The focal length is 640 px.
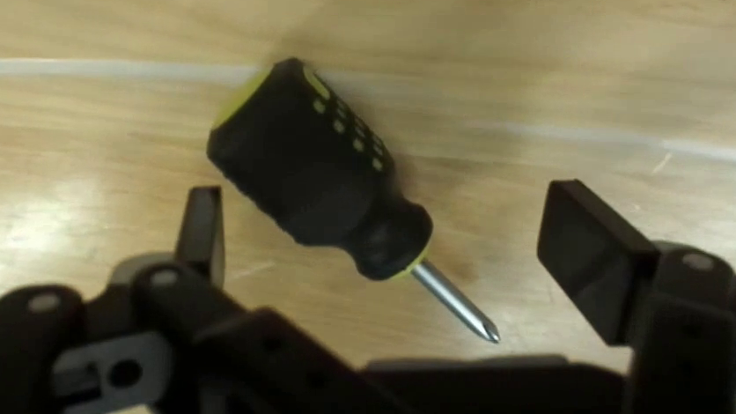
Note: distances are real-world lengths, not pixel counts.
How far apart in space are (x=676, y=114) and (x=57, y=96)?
0.16 m

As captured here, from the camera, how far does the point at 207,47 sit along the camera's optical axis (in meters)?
0.16

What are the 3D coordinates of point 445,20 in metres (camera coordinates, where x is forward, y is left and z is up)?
(0.162, -0.019, 0.047)

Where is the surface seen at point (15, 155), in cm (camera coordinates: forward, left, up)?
(17.4, 10.1, 1.5)

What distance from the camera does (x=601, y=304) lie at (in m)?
0.14

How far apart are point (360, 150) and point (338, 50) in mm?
29

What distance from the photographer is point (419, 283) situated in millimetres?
198

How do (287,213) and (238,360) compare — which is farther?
(287,213)

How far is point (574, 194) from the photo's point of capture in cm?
15.6

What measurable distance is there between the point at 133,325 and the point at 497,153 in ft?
0.36

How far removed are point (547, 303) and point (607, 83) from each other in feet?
0.22

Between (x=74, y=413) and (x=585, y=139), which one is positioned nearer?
(x=74, y=413)

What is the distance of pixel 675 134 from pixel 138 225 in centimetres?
15.0

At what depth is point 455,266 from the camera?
193mm

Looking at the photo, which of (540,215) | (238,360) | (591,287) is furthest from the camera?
(540,215)

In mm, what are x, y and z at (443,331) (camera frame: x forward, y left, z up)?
(206, -23, -39)

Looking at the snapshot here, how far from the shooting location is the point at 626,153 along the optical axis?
179 millimetres

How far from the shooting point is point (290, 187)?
15.4 centimetres

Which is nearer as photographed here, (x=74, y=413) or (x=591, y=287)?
(x=74, y=413)

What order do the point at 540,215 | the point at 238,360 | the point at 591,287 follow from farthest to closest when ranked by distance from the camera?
the point at 540,215
the point at 591,287
the point at 238,360

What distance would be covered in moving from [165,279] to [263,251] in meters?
0.08

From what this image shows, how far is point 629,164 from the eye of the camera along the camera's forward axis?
0.592ft

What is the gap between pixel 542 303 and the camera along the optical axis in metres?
0.20
